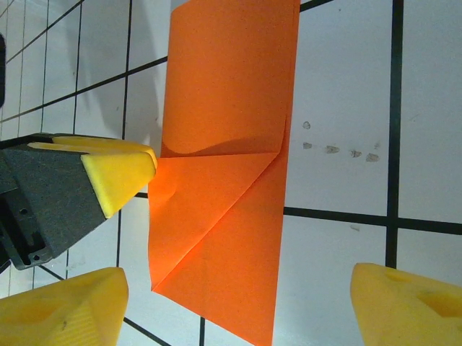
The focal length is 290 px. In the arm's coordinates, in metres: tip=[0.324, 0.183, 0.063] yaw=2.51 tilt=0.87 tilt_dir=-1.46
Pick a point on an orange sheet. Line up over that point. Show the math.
Orange sheet: pixel (217, 190)
Spot straight below the gripper: (306, 259)
Error right in the picture ≈ -0.053 m
Error up in the picture ≈ 0.035 m
Picture right, in the arm's axes = (cos(yaw), sin(yaw)) = (cos(2.51), sin(2.51)) = (-0.807, 0.590)
Picture up, in the arm's axes = (-sin(yaw), cos(yaw)) = (-0.590, -0.807)
Move = error right × picture right + error up × picture up = -0.053 × (-0.807, 0.590) + 0.035 × (-0.590, -0.807) = (0.022, -0.060) m
Target = tip + move = (0.324, 0.183) + (0.022, -0.060) = (0.346, 0.123) m
Distance to move = √(0.022² + (-0.060)²) = 0.064 m
Lined up already (within 0.02 m)? 0.064 ≥ 0.02, so no
